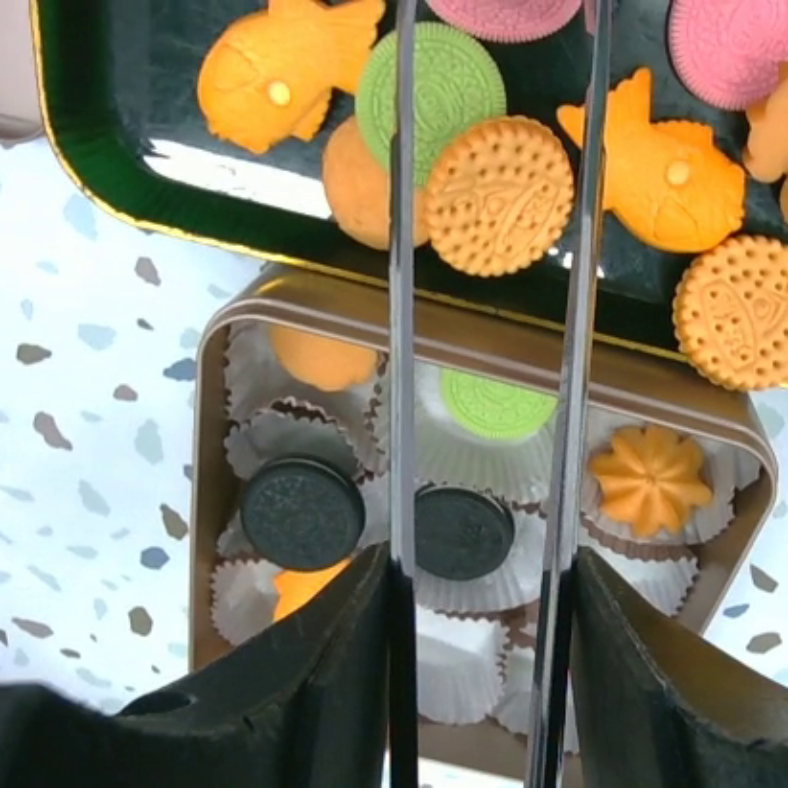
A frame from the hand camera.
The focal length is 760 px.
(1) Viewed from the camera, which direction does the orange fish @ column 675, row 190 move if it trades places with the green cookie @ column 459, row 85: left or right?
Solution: left
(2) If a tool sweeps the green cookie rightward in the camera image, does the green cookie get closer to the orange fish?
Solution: yes
